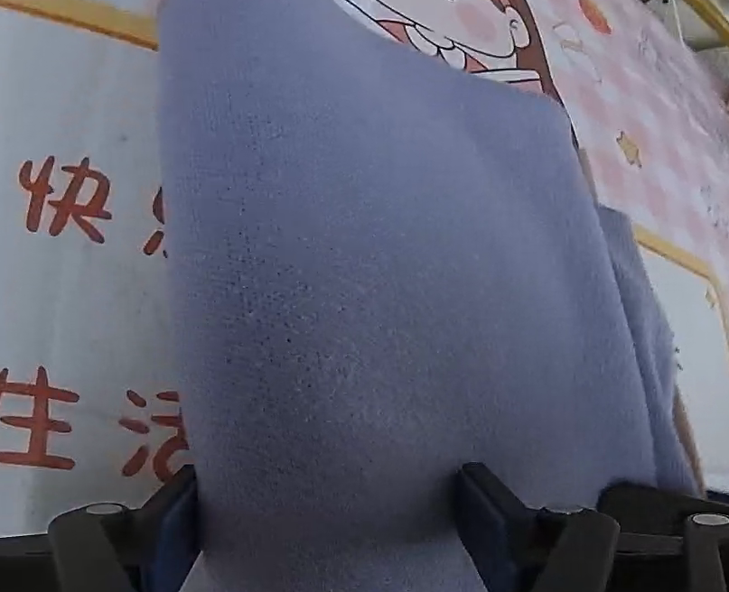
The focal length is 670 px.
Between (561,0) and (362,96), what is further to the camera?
(561,0)

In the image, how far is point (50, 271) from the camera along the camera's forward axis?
0.541 ft

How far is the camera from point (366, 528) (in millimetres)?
133

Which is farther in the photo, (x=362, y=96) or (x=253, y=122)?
(x=362, y=96)

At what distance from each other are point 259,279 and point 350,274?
0.84 inches

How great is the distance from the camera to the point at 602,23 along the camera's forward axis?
1.563 feet

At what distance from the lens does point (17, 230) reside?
0.163 m

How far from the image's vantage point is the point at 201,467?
0.131 m

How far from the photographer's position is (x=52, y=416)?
0.153 m

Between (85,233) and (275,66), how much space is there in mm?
69

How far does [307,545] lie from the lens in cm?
12.7

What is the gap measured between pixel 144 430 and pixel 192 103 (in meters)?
0.084

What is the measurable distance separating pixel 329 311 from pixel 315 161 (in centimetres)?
3.7

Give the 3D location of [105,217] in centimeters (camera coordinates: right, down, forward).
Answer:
(-7.3, -2.3, 18.0)

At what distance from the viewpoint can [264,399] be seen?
134mm

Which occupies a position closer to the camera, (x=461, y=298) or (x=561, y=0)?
(x=461, y=298)

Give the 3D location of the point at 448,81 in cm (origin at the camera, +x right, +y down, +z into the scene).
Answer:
(2.8, -7.1, 21.6)

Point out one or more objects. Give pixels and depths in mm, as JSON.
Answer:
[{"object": "folded purple garment", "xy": [378, 271], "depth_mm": 157}]
